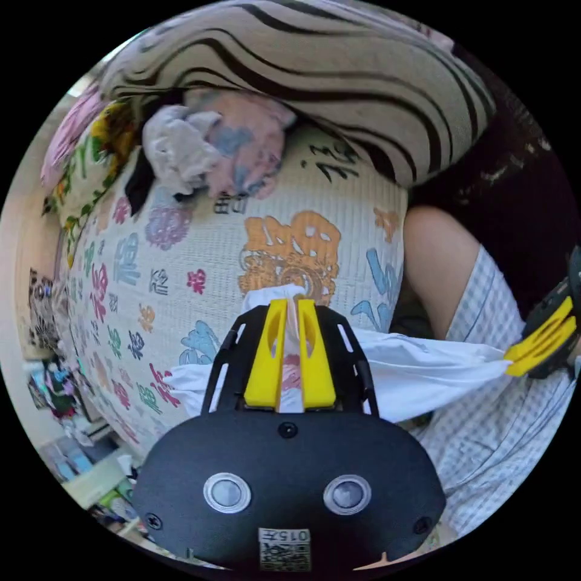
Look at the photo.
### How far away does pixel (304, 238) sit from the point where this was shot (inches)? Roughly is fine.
12 in.

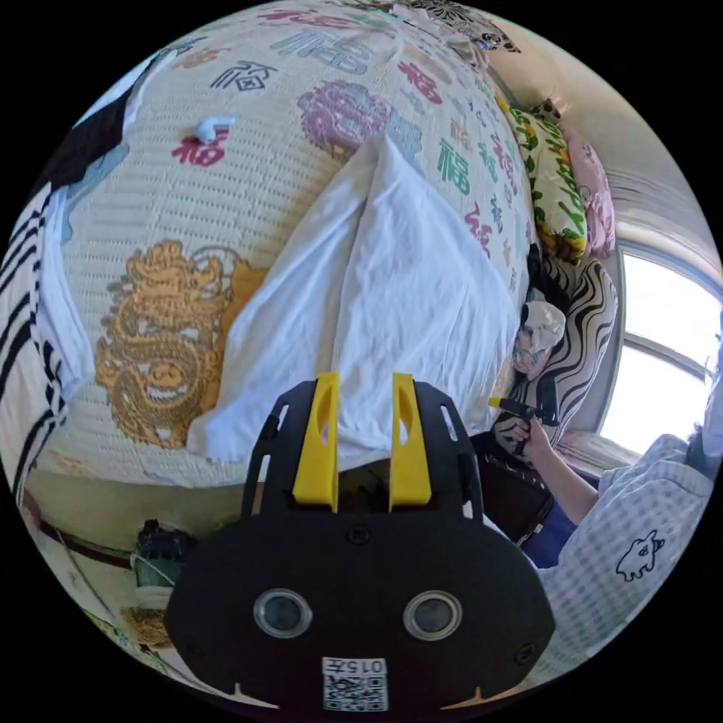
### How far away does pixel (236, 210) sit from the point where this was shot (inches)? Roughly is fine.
5 in.

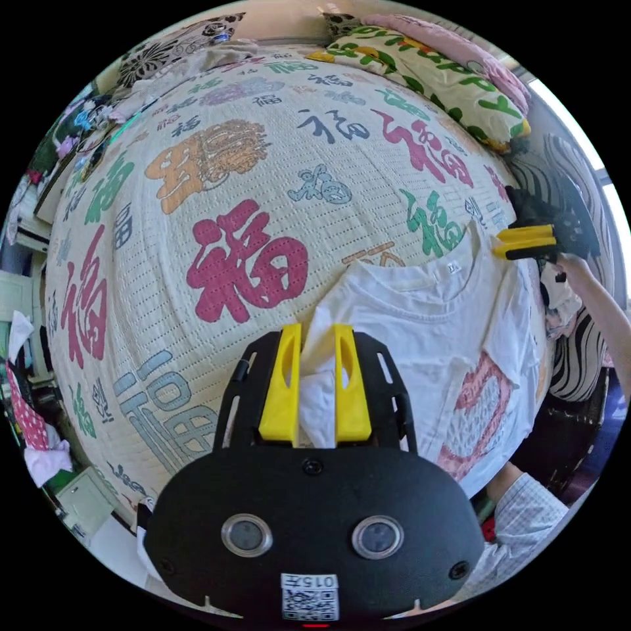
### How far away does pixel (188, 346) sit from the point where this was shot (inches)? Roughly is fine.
7 in.

